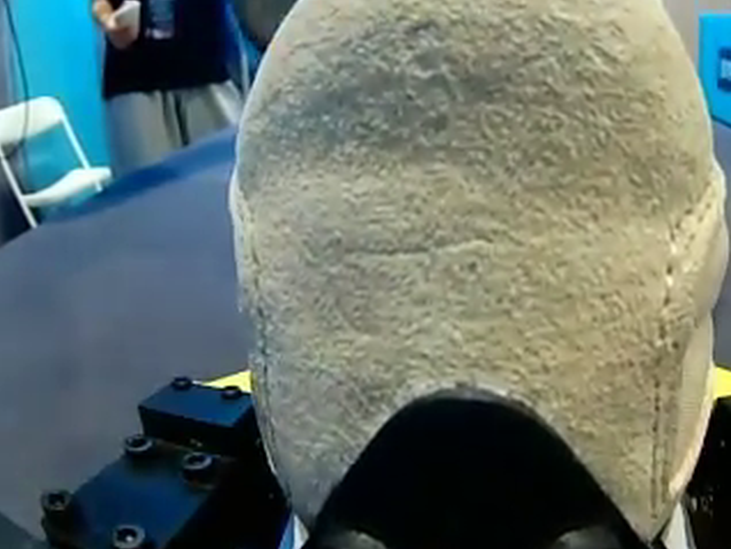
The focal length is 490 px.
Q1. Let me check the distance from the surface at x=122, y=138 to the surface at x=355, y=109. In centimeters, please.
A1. 132.0 centimeters.

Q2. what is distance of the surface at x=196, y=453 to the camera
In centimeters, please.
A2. 8.0 centimeters.

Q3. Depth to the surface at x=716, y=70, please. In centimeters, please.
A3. 44.8 centimeters.

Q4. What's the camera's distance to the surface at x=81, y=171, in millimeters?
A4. 1870 millimeters.

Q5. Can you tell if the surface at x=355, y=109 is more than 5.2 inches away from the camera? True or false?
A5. False.

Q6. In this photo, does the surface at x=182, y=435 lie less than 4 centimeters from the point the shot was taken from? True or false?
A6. False.

